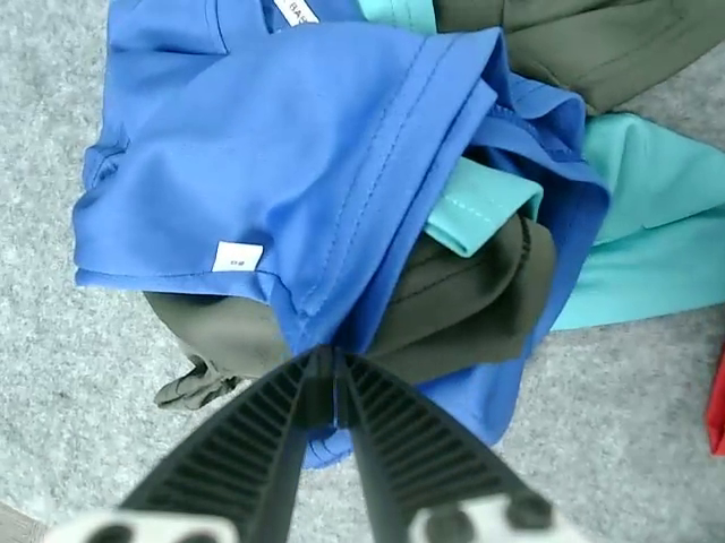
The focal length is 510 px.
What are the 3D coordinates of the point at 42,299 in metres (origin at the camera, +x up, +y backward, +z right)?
(-0.015, -0.238, -0.143)

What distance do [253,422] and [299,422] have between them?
0.012m

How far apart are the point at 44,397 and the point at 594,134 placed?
0.888 ft

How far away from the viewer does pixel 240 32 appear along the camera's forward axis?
0.187m

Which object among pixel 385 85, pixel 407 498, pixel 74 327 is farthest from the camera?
pixel 74 327

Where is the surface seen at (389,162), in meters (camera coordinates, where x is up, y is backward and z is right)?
(0.026, -0.129, 0.009)

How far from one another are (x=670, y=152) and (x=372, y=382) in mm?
166

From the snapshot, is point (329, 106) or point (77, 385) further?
point (77, 385)

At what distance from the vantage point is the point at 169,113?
0.154 m

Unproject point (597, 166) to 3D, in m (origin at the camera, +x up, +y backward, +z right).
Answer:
(0.039, -0.202, 0.096)

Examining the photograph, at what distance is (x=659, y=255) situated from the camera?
0.215 metres

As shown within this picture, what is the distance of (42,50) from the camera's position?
0.238m

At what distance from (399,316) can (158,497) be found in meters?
0.076

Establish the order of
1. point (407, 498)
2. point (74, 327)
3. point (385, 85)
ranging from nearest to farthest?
1. point (407, 498)
2. point (385, 85)
3. point (74, 327)

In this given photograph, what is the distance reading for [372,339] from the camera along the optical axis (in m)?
0.135

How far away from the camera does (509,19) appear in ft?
0.675

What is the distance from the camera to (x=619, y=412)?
9.21 inches

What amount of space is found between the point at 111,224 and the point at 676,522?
0.924ft

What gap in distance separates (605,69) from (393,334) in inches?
5.83

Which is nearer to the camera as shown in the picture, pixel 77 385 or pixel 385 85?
pixel 385 85

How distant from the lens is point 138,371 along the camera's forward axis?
0.241 meters

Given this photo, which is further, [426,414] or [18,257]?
[18,257]

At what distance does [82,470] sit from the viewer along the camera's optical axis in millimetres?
255
